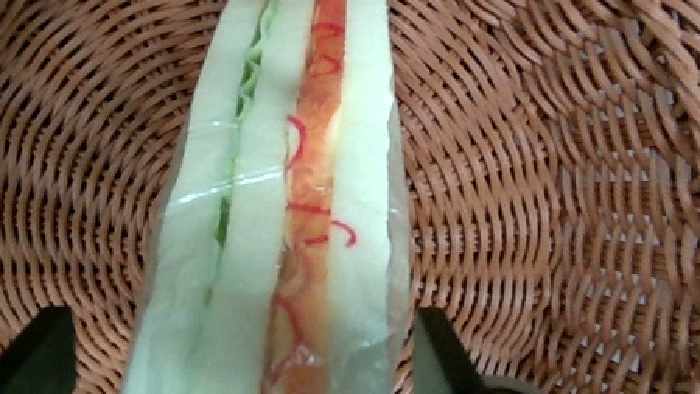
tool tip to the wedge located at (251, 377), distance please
5.3 centimetres.
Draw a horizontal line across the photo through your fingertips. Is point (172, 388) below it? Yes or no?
Yes.
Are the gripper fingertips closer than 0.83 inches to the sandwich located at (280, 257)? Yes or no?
No.
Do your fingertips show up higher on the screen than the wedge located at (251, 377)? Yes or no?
Yes.
